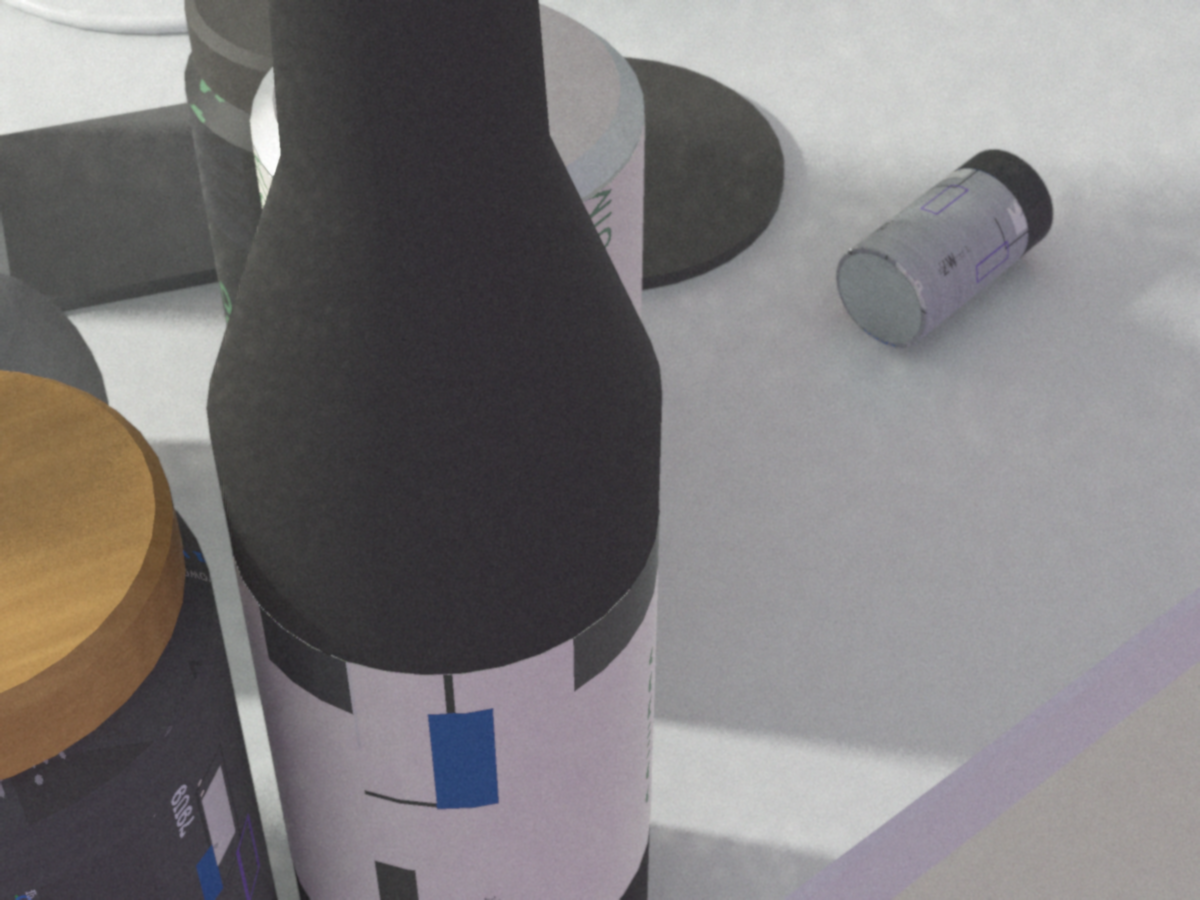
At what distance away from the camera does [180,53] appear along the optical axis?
0.561m

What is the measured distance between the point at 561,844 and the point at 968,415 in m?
0.193

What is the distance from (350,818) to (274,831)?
0.094 meters

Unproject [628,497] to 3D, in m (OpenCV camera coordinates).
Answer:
(0.004, 0.006, 0.266)

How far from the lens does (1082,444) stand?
459mm

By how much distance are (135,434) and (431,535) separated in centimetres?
5.1

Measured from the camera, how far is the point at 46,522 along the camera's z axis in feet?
0.873

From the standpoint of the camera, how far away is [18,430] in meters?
0.277

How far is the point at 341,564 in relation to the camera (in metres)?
0.257

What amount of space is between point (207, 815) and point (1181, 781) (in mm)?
1350

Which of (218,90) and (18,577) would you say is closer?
(18,577)

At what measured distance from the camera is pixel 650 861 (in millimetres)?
385

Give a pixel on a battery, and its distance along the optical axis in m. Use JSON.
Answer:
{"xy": [944, 247], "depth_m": 0.468}

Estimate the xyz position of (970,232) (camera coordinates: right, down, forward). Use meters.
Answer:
(0.084, -0.049, 0.473)

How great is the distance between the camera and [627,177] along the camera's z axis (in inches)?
13.50

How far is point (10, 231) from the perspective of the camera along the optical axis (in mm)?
503

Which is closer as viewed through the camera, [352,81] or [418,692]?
[352,81]

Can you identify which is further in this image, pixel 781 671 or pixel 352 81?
pixel 781 671
